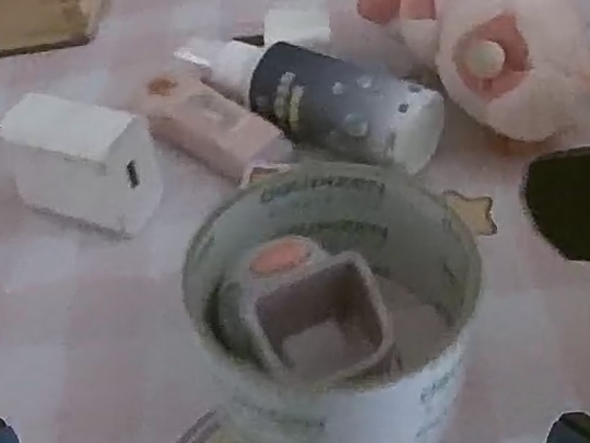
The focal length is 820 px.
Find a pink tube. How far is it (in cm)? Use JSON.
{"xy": [214, 124], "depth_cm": 31.5}
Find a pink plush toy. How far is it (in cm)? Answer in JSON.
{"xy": [493, 42], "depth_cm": 27.9}
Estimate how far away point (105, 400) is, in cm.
24.9
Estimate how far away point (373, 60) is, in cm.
34.1
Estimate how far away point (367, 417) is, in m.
0.201
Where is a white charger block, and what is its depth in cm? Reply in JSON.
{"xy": [83, 164], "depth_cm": 27.6}
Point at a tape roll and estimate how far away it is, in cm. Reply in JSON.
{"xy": [334, 337], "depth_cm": 21.6}
